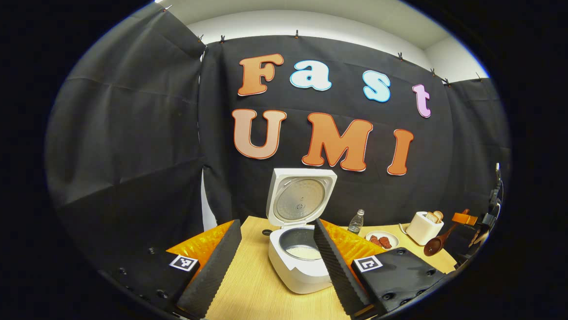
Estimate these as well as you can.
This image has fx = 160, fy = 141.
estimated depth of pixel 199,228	88.5 cm
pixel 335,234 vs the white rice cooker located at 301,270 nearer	pixel 335,234
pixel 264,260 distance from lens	49.4 cm
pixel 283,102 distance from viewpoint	77.9 cm
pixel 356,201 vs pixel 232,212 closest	pixel 356,201
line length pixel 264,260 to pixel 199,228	65.6 cm
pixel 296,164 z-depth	81.6 cm
